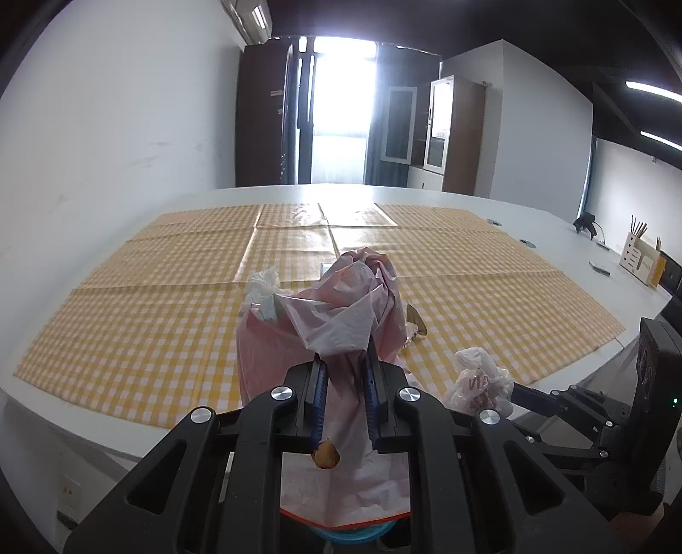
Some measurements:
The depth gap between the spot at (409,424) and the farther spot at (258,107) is 1.81 metres.
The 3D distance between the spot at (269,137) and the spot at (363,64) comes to 1.95 metres.
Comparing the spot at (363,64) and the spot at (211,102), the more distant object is the spot at (363,64).
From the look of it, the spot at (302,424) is 0.07 metres from the camera.
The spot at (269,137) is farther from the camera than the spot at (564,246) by 1.30 metres.
